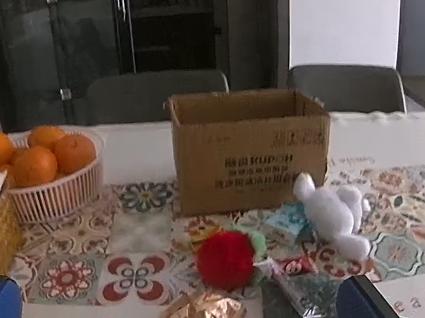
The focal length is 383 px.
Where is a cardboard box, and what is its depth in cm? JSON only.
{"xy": [248, 151], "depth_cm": 54.1}
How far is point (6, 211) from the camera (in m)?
0.520
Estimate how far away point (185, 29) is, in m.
2.302
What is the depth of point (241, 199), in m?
0.583
